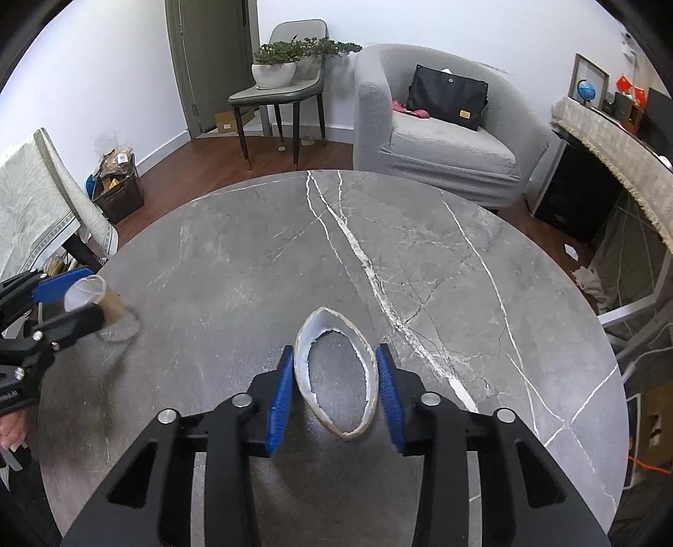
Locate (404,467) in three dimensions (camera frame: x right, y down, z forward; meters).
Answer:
(0.031, 0.085, 0.094)

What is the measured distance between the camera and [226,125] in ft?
5.456

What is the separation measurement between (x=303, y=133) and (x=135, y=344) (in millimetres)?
1664

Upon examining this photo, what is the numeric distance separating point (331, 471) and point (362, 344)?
6.5 centimetres

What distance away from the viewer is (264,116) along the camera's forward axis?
145.0cm

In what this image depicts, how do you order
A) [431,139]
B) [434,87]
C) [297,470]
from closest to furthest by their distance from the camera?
[297,470] → [431,139] → [434,87]

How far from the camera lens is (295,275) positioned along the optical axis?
0.161 m

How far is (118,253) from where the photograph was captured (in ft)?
0.587

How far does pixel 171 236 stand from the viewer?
18.8 cm

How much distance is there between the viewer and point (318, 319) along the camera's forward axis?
0.130 m

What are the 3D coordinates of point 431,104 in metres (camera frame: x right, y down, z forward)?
(0.390, -0.730, 0.812)

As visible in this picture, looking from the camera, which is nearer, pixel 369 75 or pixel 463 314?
pixel 463 314

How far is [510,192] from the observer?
77.1 centimetres

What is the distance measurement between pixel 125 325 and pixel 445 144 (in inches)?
34.49

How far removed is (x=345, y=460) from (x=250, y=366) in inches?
2.64

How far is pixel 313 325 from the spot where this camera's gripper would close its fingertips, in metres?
0.020

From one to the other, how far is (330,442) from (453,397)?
65 mm

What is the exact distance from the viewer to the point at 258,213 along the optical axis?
19.9 centimetres

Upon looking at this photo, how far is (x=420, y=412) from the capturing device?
73mm

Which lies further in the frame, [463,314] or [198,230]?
[198,230]

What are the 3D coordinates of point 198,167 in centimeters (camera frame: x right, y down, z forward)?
(-87.6, -73.8, 135.9)

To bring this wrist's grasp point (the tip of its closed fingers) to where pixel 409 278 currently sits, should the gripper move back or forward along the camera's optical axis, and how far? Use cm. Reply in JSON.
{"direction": "forward", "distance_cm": 3.0}

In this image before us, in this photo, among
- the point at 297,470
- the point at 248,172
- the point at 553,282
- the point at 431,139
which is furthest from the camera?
the point at 248,172

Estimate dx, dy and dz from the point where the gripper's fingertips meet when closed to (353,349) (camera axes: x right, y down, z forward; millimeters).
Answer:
(8, -2, 2)

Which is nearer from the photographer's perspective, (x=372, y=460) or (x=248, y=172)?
(x=372, y=460)

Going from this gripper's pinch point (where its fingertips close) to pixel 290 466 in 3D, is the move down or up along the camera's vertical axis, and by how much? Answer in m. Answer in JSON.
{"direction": "down", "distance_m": 0.047}

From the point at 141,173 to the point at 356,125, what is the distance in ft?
5.781
